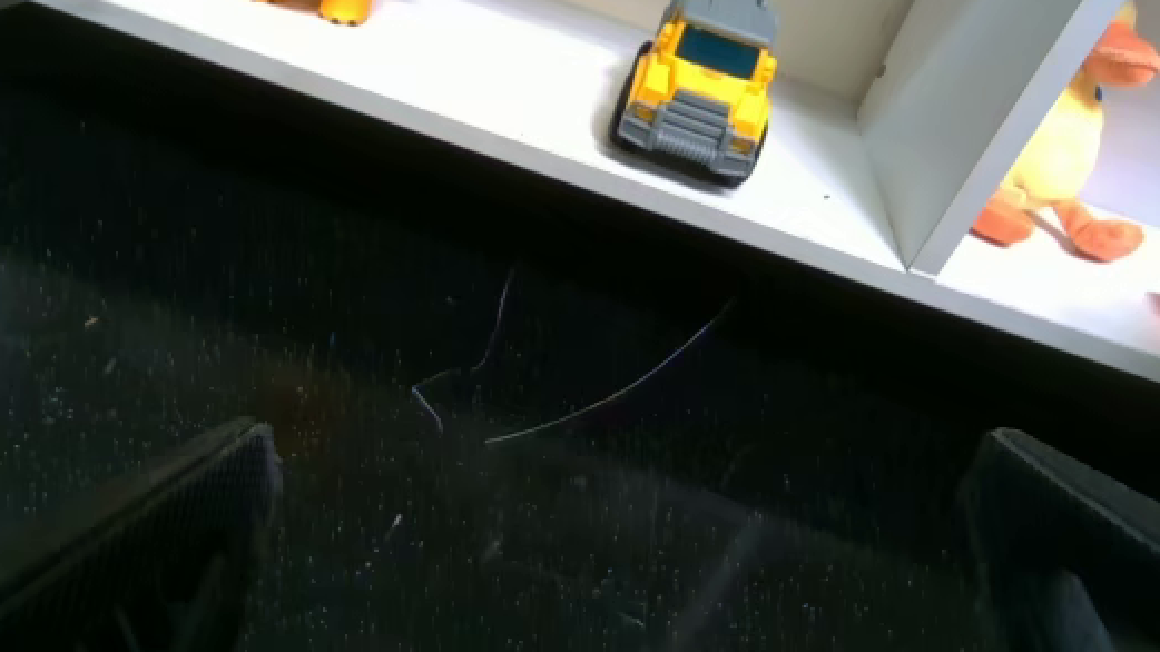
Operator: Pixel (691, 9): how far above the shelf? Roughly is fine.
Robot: It's 7 cm up.
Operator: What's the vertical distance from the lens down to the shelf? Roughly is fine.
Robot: It's 15 cm up.
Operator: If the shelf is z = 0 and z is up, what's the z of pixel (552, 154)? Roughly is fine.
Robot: Its height is 0 cm.
